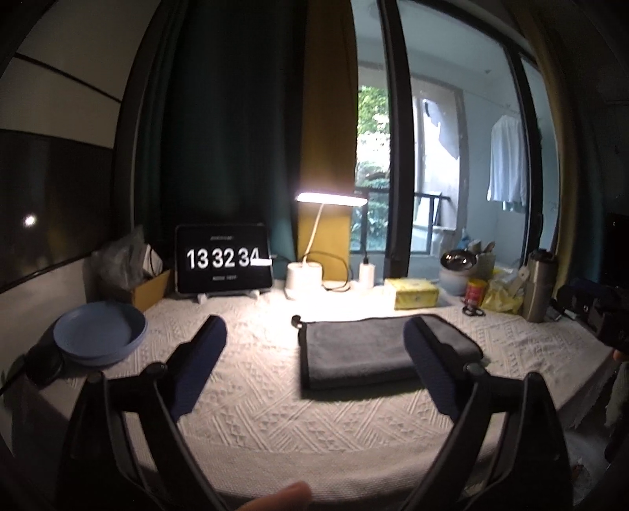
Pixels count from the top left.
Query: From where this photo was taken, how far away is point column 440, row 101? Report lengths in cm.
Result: Approx. 192.6 centimeters.
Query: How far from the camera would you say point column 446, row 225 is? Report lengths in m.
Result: Approx. 2.323 meters.
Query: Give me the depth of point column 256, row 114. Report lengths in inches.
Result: Approx. 21.2 inches.
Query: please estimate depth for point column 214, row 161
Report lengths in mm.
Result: Approx. 574 millimeters.
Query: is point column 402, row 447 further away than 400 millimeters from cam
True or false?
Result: False.
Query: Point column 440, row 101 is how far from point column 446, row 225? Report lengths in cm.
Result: Approx. 138.2 centimeters.
